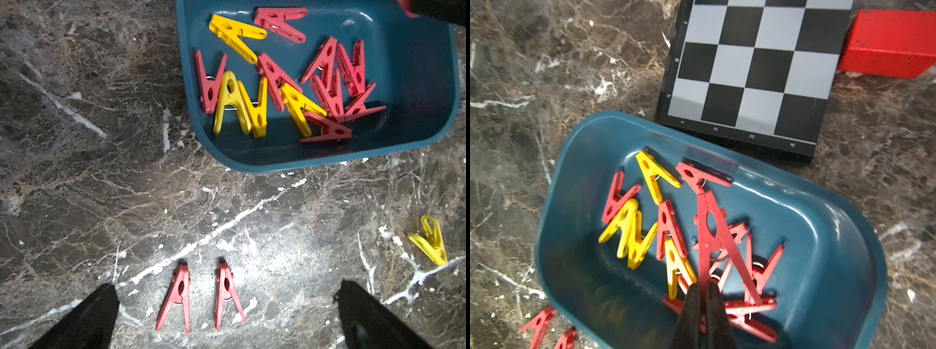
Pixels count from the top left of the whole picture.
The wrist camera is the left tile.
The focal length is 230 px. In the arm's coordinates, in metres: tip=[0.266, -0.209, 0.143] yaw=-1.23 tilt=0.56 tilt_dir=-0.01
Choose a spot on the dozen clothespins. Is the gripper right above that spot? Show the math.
Dozen clothespins: pixel (284, 82)
Going straight down, the gripper lands at: (196, 225)
Error right in the picture ≈ 0.085 m
Error up in the picture ≈ 0.133 m
Picture right, in the arm's axes = (cos(yaw), sin(yaw)) = (cos(-1.23), sin(-1.23)) = (0.334, -0.942)
Picture up, in the arm's axes = (-sin(yaw), cos(yaw)) = (0.942, 0.334)
Move = error right · picture right + error up · picture up = 0.085 · (0.334, -0.942) + 0.133 · (0.942, 0.334) = (0.154, -0.036) m
Goal = tip + move = (0.266, -0.209) + (0.154, -0.036) = (0.420, -0.245) m
Distance to move = √(0.154² + (-0.036)²) = 0.158 m
Lined up (within 0.02 m)? 0.158 ≥ 0.02, so no
